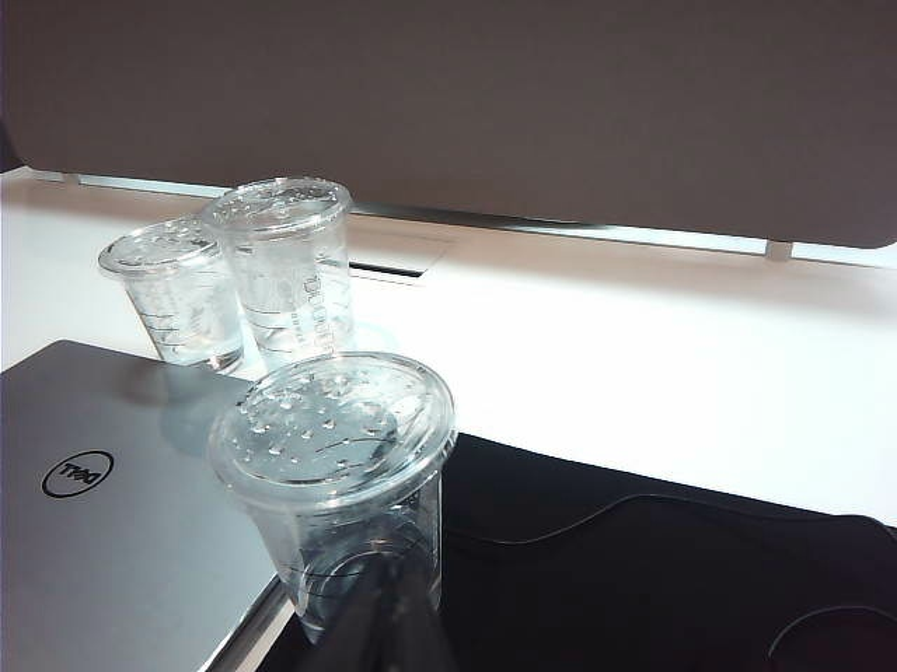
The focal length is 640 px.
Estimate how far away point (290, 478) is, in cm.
22.3
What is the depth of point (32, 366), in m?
0.50
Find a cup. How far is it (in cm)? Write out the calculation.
Location: (331, 451)
Edges: (251, 517), (443, 462)
Apparent size = √((443 − 251)² + (517 − 462)²) = 200 px
Real size ≈ 7.2 cm
Distance = focal length × real size / apparent size = 640 × 7.2 / 200 = 23.0 cm
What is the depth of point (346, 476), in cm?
22.2
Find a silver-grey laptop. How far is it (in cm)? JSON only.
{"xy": [135, 570], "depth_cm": 32.4}
